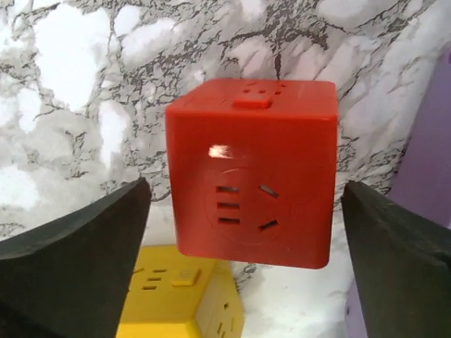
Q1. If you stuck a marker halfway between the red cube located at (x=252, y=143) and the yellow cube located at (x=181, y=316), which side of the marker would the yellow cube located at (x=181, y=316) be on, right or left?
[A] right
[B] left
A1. [B]

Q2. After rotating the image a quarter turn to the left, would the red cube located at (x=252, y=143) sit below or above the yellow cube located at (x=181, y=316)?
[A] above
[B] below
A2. [A]

